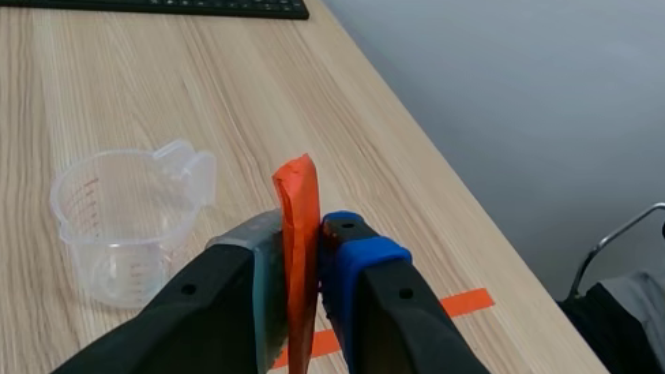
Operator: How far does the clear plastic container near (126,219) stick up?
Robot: 87 millimeters.
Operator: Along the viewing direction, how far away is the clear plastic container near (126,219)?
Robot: 426 millimeters.
